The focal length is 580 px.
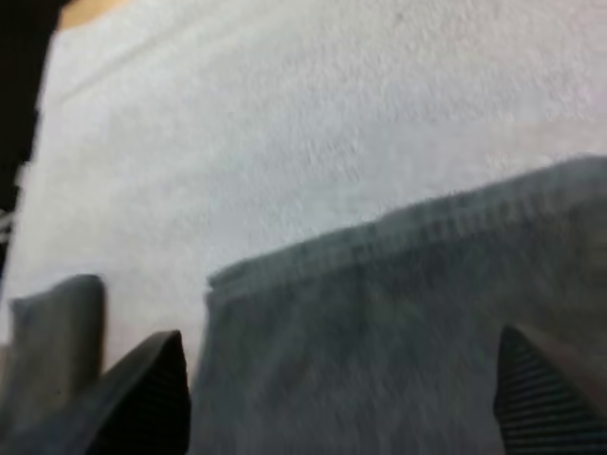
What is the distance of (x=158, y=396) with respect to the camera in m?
0.10

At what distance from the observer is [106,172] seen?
1.937 feet

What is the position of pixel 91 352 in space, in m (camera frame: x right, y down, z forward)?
(-0.195, 0.103, 0.519)

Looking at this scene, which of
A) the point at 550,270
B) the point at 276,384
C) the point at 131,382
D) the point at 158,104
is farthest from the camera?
the point at 158,104

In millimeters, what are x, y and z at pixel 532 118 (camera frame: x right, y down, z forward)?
(117, -62, 307)

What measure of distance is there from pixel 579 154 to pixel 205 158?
0.30 m

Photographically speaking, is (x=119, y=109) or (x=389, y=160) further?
(x=119, y=109)

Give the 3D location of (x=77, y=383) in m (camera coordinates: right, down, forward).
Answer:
(-0.204, 0.129, 0.510)

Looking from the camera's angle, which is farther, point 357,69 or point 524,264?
point 357,69

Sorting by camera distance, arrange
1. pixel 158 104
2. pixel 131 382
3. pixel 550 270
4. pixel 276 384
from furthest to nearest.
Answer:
1. pixel 158 104
2. pixel 276 384
3. pixel 550 270
4. pixel 131 382

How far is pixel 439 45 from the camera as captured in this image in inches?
13.92

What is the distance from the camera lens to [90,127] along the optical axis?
24.84 inches

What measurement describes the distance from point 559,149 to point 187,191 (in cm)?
30.8

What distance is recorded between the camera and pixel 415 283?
0.33 meters

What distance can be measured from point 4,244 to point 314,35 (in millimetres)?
495

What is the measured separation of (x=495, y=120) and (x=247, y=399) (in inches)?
9.59

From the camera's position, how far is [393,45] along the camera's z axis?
37.8 centimetres

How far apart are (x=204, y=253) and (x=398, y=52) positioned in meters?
0.21

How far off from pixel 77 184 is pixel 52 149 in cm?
9.0

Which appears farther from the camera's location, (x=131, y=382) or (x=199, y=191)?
(x=199, y=191)

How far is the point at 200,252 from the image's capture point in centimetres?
47.0

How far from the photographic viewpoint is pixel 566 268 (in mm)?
281

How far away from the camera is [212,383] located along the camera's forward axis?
1.401 feet
